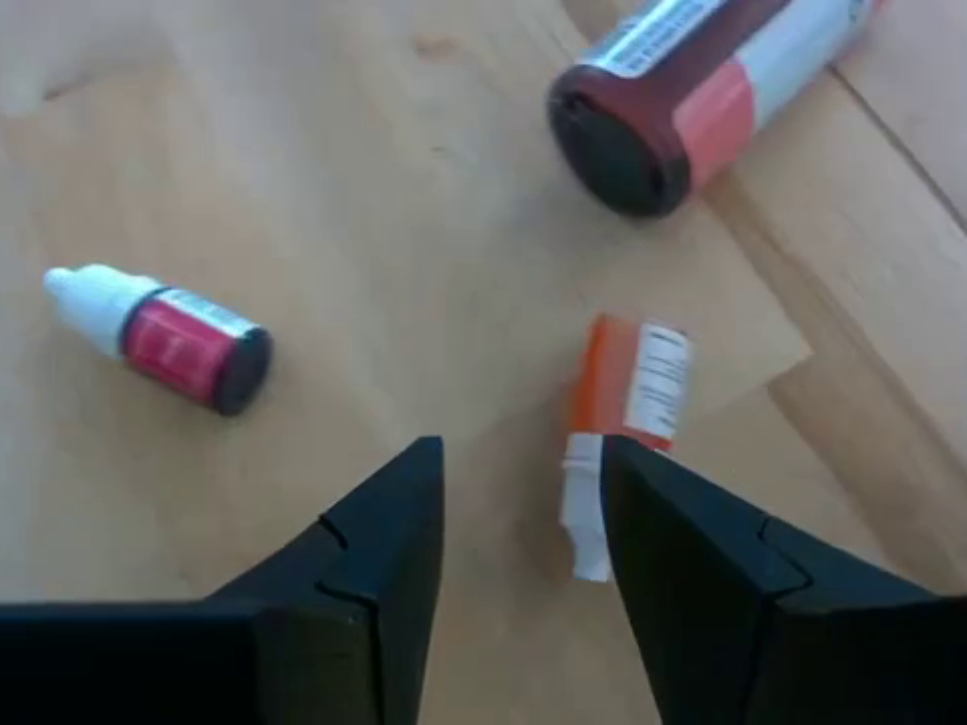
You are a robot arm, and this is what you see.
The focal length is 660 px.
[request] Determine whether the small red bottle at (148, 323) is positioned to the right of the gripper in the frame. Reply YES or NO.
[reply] NO
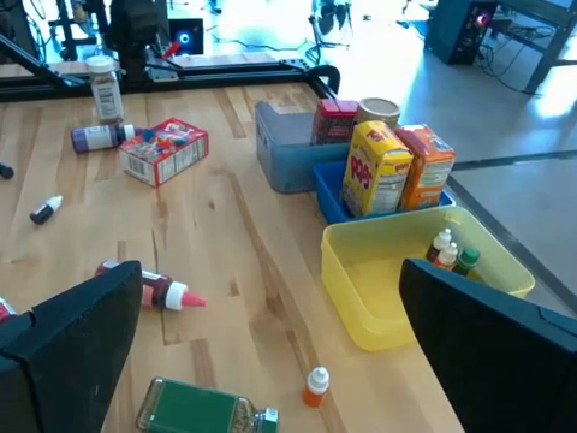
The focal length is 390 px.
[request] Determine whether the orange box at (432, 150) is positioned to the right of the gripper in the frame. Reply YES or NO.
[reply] YES
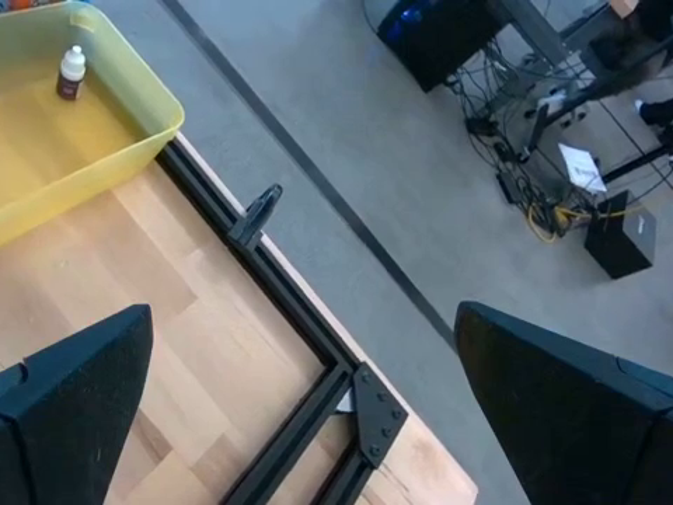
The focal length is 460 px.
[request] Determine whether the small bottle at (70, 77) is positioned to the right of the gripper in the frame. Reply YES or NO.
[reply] NO
